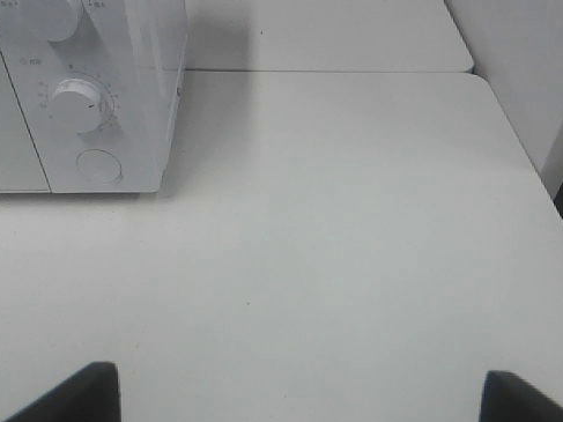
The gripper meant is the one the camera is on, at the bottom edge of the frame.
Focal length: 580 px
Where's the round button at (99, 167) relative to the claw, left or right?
left
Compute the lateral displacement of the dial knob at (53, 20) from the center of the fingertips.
left 6.3 inches
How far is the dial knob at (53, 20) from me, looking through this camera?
roughly 15.1 inches
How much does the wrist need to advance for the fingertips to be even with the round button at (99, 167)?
roughly 15.2 inches
